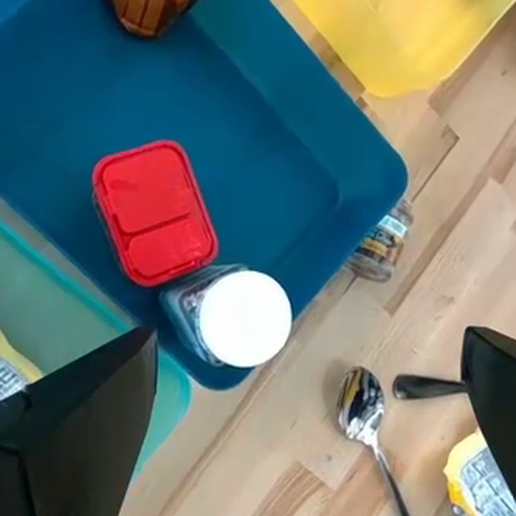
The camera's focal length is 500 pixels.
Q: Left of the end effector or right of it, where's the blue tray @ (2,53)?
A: left
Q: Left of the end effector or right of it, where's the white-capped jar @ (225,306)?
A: left
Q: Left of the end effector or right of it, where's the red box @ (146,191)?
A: left
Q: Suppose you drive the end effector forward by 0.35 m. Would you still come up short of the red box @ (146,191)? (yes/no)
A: no
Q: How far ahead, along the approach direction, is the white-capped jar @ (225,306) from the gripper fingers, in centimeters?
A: 11 cm
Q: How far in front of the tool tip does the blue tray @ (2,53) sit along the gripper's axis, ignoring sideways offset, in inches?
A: 9 in
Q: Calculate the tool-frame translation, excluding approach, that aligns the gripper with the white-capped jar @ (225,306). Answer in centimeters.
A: left 3 cm and down 4 cm
